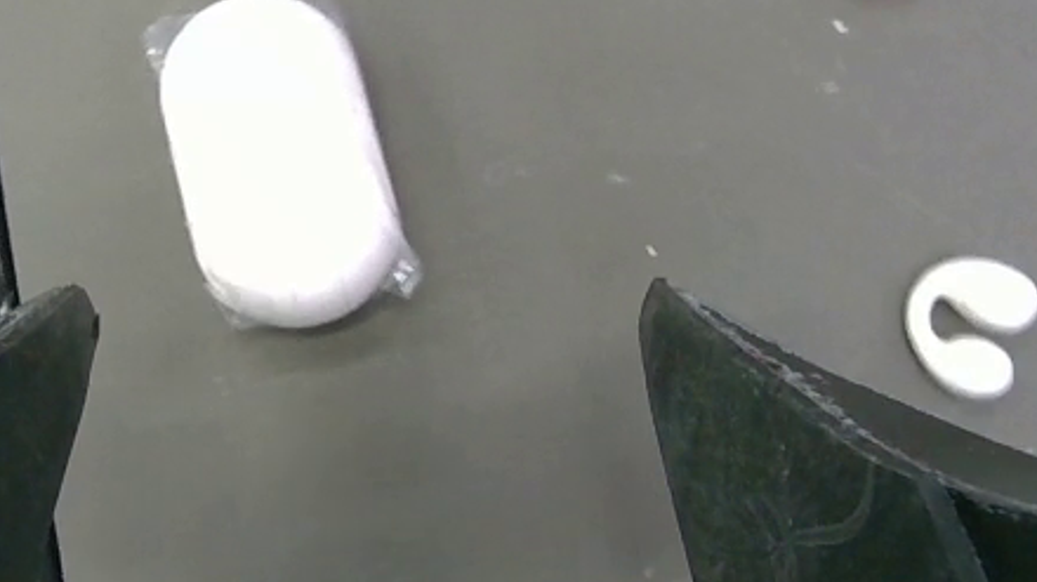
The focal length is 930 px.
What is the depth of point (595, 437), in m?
0.188
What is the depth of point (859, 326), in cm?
19.8
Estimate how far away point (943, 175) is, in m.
0.208
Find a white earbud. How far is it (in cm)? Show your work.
Location: (986, 291)
Edges: (942, 388), (989, 259)
Size in the image = sqrt((989 - 942)^2 + (388 - 259)^2) = 137 px
Physical size ≈ 2.9 cm
Distance = focal length * physical size / size in the image = 930 * 2.9 / 137 = 19.7 cm
